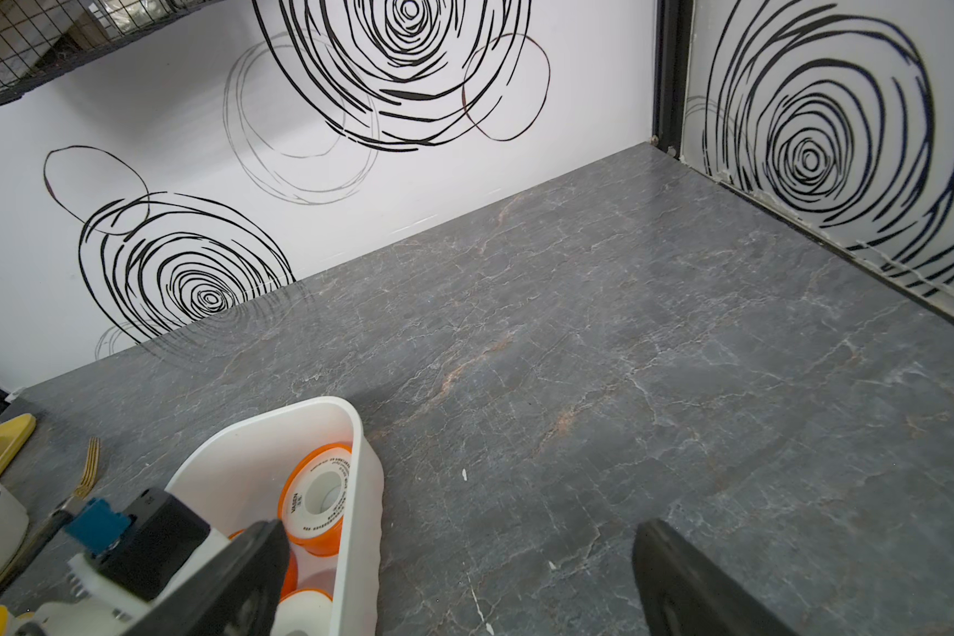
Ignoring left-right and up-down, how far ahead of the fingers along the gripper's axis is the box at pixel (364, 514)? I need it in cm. Approx. 9.6 cm
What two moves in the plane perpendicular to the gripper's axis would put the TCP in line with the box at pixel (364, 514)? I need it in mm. Left: 61 mm and down: 113 mm
